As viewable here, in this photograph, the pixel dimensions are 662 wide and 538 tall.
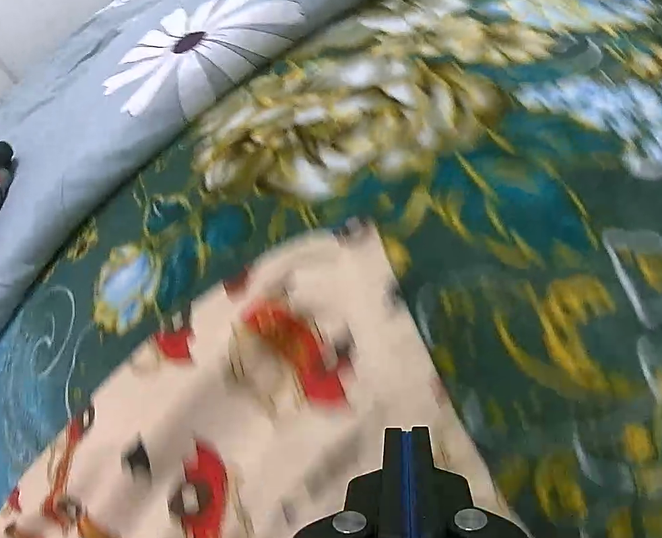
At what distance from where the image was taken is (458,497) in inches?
3.18

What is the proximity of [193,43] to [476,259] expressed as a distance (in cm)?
35.0

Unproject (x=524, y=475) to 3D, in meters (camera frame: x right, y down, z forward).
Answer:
(0.078, 0.083, 0.141)

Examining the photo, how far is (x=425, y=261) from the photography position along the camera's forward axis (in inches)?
8.13

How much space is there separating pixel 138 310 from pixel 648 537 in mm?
322

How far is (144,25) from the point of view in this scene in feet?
1.582

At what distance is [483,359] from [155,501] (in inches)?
7.41

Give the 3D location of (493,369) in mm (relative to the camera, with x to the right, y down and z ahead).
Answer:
(71, 43, 167)

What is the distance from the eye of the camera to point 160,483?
191 mm

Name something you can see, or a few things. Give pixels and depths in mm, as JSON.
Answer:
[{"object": "green flowered bed cover", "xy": [603, 207], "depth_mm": 190}]

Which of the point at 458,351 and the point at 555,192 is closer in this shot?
the point at 458,351

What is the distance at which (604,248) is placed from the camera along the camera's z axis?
0.584 ft

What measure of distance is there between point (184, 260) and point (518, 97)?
255 mm

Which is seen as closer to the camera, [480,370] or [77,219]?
[480,370]

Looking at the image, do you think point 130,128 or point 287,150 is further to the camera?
point 130,128

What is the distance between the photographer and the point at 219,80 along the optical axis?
35.5 cm

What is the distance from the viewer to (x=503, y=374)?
165 mm

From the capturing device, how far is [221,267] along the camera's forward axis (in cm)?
25.5
